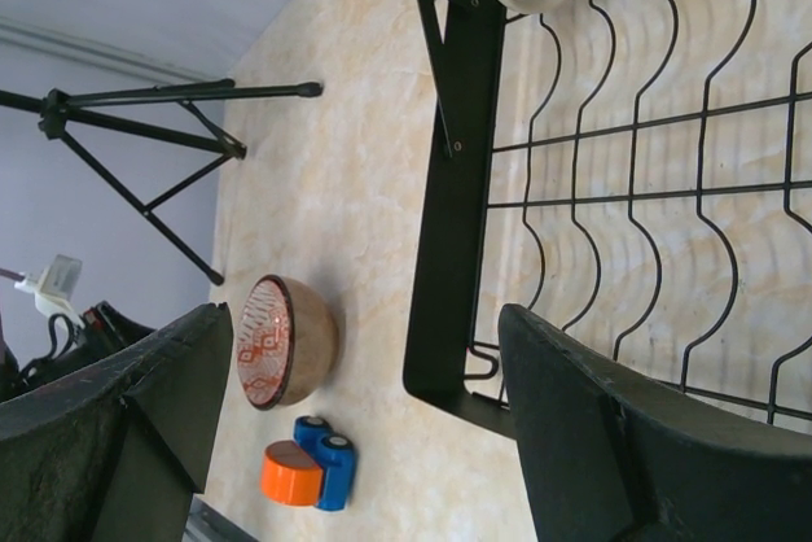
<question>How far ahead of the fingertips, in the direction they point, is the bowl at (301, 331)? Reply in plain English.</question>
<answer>In the pointing direction, the distance still to close between the jaws and the bowl at (301, 331) is 17.5 centimeters.</answer>
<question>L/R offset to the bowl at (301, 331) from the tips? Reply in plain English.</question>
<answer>The left-right offset of the bowl at (301, 331) with respect to the end effector is 6.2 centimeters left.</answer>
